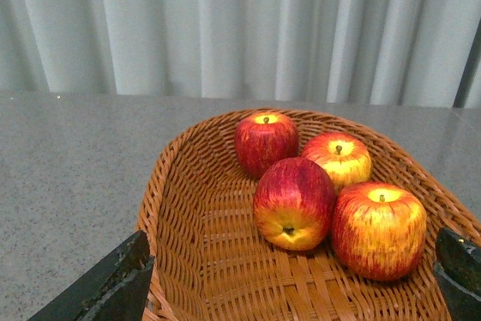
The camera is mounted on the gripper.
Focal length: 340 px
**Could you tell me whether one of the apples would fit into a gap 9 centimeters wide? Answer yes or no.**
Yes

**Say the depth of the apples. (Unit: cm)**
25.7 centimeters

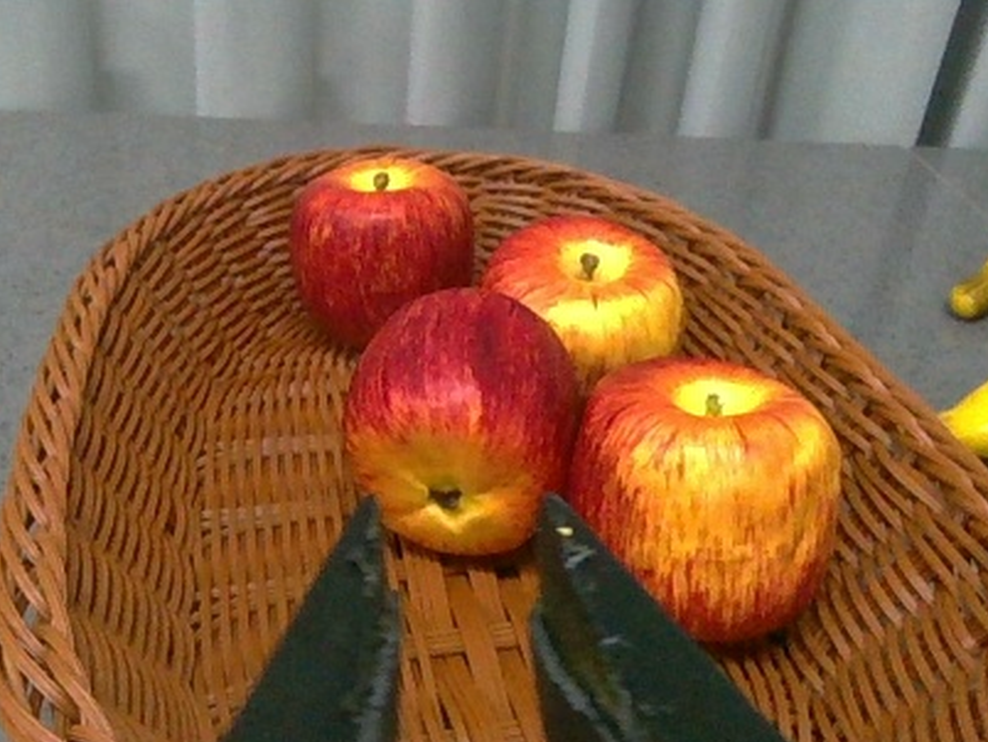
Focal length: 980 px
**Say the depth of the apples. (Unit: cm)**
25.6 centimeters

